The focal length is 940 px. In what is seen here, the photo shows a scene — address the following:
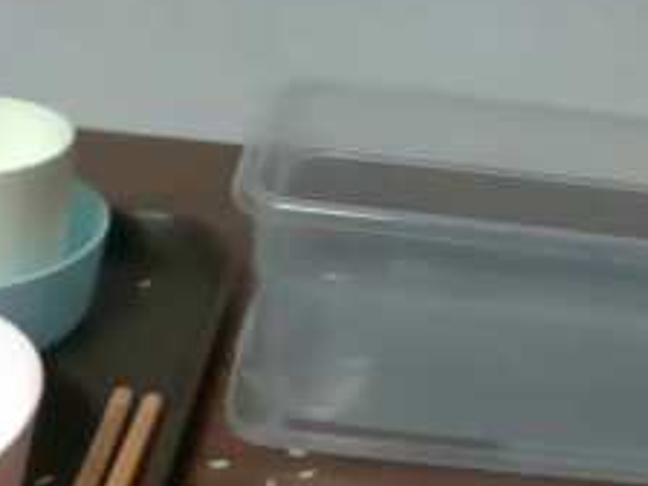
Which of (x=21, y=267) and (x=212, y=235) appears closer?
(x=21, y=267)

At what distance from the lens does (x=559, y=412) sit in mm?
354

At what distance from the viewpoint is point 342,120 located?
0.426 m

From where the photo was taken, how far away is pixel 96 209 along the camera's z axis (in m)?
0.418

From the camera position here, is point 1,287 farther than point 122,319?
No

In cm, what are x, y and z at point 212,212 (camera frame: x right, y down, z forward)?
(-6.1, -1.6, 53.7)

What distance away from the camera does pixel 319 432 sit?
36.4 cm

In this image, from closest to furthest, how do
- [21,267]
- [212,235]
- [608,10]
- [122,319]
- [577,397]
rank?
[577,397] → [21,267] → [122,319] → [212,235] → [608,10]

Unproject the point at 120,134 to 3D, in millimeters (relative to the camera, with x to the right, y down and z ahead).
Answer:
(-129, -69, 624)

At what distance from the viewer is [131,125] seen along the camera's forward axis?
0.626 meters

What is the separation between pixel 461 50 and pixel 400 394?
293 mm

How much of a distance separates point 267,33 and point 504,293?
1.044ft

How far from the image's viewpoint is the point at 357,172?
43.9 centimetres

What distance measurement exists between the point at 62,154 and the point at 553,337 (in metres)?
0.202

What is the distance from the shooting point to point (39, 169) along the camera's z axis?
364 millimetres

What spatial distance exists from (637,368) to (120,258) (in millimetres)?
257

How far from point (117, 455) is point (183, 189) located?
9.33 inches

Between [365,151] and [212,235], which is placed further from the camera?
[212,235]

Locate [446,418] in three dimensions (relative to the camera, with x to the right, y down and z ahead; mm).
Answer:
(48, 68, 359)

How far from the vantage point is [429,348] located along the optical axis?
1.154 ft

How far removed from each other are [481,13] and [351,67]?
8.7 cm

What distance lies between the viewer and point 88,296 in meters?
0.414

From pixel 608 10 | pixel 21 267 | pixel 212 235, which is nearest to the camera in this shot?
pixel 21 267
